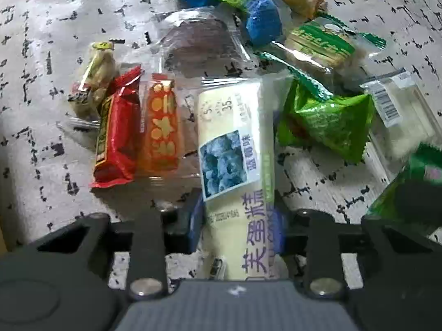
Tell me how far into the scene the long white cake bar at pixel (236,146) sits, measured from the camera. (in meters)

Looks like 0.144 m.

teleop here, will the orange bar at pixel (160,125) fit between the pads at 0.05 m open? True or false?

True.

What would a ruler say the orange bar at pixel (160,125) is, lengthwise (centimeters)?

It measures roughly 5.2 cm.

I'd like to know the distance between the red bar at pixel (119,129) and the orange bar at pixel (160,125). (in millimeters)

Just about 22 mm.

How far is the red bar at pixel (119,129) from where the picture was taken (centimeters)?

It's 14.8 cm away.

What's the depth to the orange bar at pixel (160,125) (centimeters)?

15.4 cm or so.

